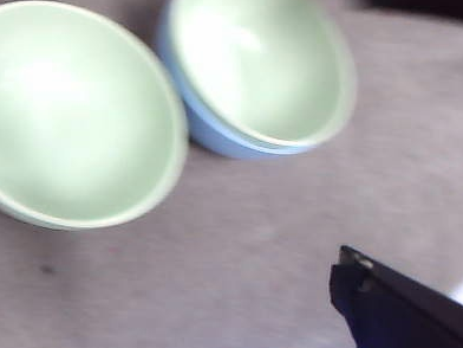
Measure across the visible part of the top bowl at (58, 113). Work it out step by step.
Physical size ~ 14.0 cm
Edge pixels: (1, 4), (115, 224)
Apparent size = sqrt((115 - 1)**2 + (224 - 4)**2) = 248 px
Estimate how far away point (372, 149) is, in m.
0.476
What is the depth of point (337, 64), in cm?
39.6
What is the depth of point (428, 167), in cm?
49.8
